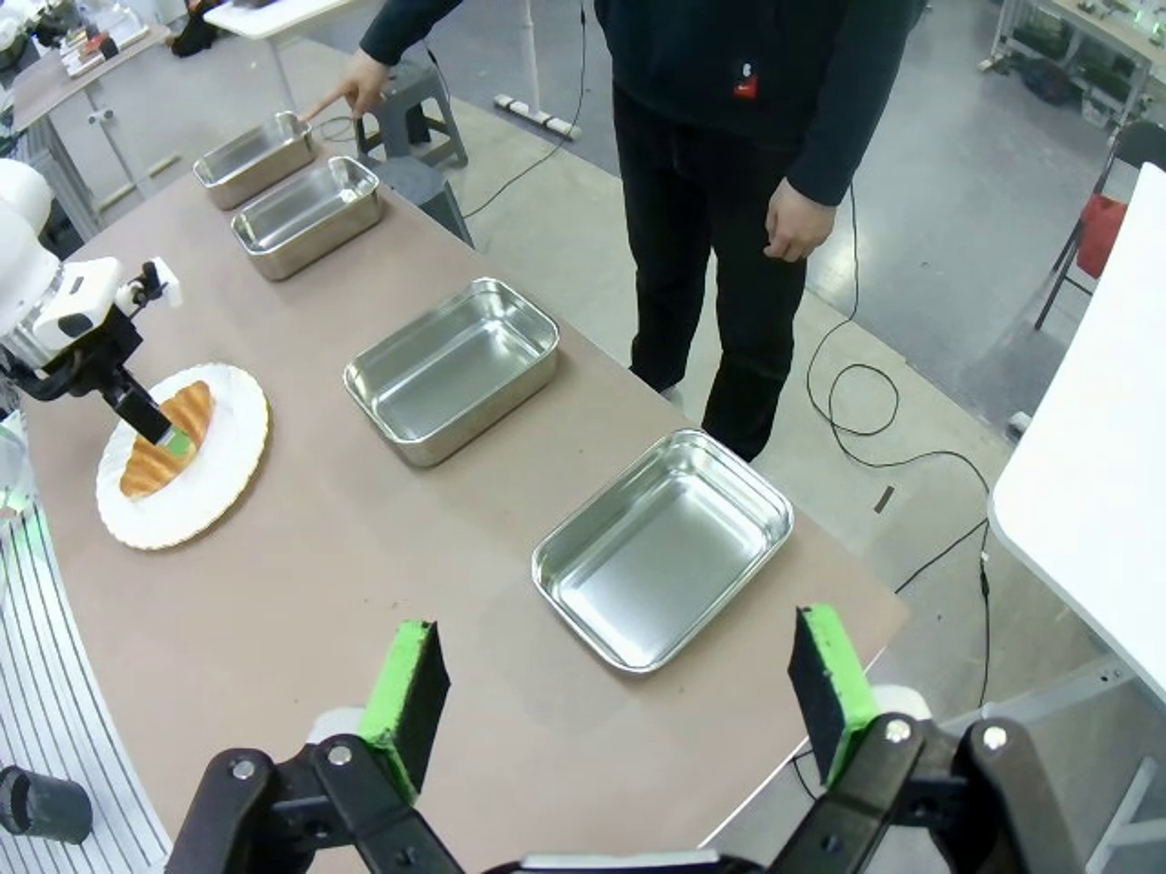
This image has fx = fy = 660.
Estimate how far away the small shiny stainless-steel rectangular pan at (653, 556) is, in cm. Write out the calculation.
Actual size ≈ 18.6 cm
Opposite edges: (576, 630), (746, 465)
Size in pixels = √((746 − 576)² + (630 − 465)²) = 237 px
Depth = focal length × actual size ÷ size in pixels = 660 × 18.6 ÷ 237 = 51.8 cm
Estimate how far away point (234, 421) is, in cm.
61.6
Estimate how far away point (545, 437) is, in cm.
59.7
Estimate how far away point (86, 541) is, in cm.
55.9
